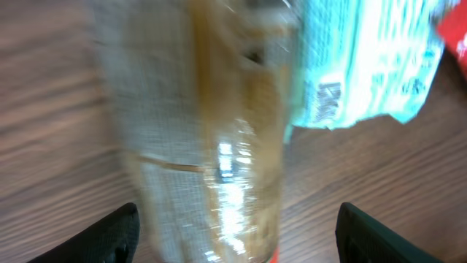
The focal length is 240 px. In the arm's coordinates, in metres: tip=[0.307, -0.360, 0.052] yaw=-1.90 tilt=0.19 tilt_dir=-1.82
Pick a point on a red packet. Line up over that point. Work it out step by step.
Red packet: pixel (451, 28)
Going straight down, the gripper lands at: (226, 188)
Gap right in the image: about 0.099 m
Gap up in the image: about 0.069 m
Image right, in the arm's axes = (cos(yaw), sin(yaw)) = (cos(-1.90), sin(-1.90)) = (-0.323, -0.946)
Image up, in the arm's axes = (-sin(yaw), cos(yaw)) = (0.946, -0.323)
Move = gap right * image right + gap up * image up = 0.099 * (-0.323, -0.946) + 0.069 * (0.946, -0.323) = (0.033, -0.116) m
New position = tip + move = (0.307, -0.360) + (0.033, -0.116) = (0.340, -0.476) m
Distance to move = sqrt(0.033^2 + (-0.116)^2) = 0.121 m
Lined up to begin with (within 0.02 m)? 0.121 >= 0.02, so no
